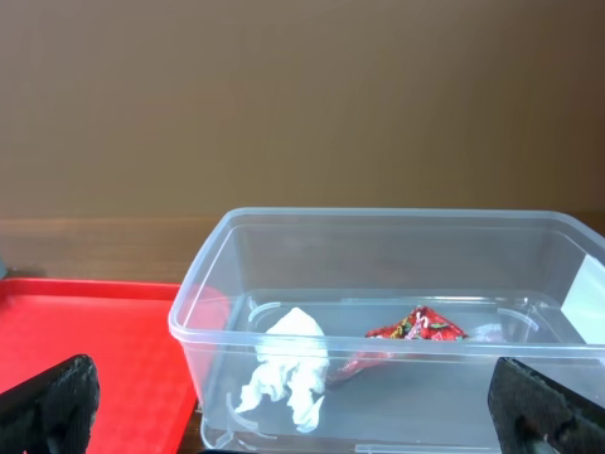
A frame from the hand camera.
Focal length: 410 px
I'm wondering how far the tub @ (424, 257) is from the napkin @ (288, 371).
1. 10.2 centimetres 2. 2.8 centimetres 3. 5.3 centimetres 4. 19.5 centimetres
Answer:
4
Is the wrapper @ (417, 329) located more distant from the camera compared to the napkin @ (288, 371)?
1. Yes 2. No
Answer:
1
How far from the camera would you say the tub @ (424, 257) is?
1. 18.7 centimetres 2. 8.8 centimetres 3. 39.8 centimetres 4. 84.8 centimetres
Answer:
3
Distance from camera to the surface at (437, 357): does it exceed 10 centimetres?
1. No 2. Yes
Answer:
2
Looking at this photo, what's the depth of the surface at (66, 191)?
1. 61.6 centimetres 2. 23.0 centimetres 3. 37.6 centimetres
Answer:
1
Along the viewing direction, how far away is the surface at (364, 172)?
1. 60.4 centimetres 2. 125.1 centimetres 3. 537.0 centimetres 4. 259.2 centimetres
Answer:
1
